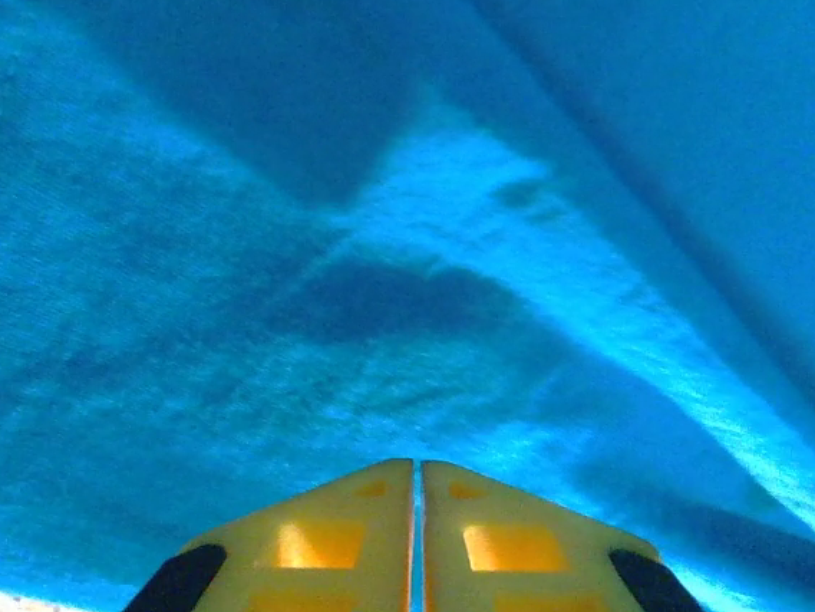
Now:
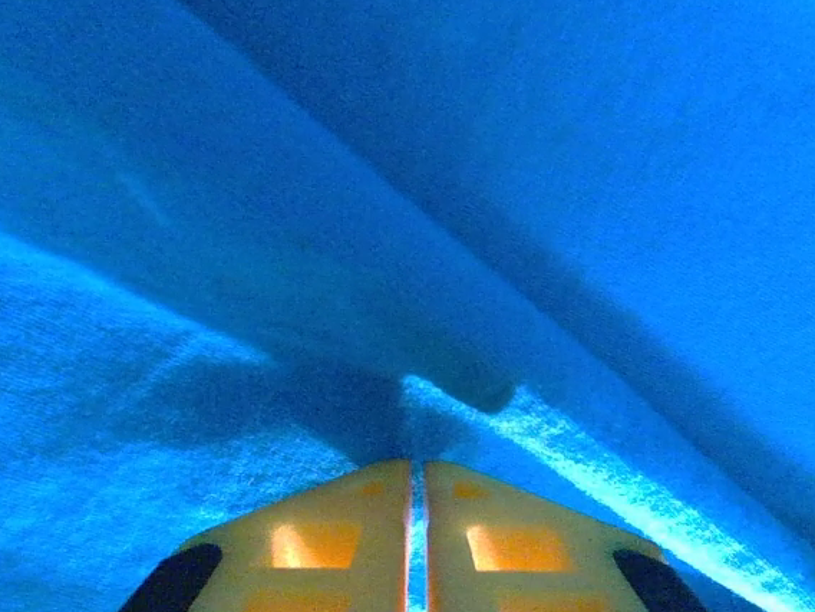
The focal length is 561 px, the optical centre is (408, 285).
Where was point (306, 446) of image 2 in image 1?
[433, 350]
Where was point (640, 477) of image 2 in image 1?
[745, 392]
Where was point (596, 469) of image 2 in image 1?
[704, 381]
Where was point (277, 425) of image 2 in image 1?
[409, 329]
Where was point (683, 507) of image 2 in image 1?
[782, 428]
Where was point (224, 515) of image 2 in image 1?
[350, 415]
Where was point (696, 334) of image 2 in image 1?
[791, 272]
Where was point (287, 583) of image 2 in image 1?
on the gripper
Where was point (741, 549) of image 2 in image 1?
out of view
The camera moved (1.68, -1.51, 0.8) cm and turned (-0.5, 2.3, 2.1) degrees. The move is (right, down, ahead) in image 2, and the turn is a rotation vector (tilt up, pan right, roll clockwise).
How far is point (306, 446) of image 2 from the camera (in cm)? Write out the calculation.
Same point in image 1: (433, 350)
Lens distortion: small
Without the rotation = (433, 350) rotated by (0.5, -2.3, -2.1) degrees = (413, 344)
Parallax in x = 413 - 306 = 107 px
Pixels from centre = 413 - 408 = 5 px
Depth = (focal length * move right - pixels from centre * move ahead) / parallax = (561 * 1.68 - 5 * 0.8) / 107 = (942.48 - 4) / 107 = 938.48 / 107 = 8.8 cm
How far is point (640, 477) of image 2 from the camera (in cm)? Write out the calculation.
Same point in image 1: (745, 392)
Lens distortion: small
Without the rotation = (745, 392) rotated by (0.5, -2.3, -2.1) degrees = (718, 373)
Parallax in y = 373 - 477 = -104 px
Pixels from centre = 373 - 285 = 88 px
Depth = (focal length * move down - pixels from centre * move ahead) / parallax = (561 * (-1.51) - 88 * 0.8) / (-104) = (-847.11 - 70.4) / (-104) = -917.51 / (-104) = 8.8 cm
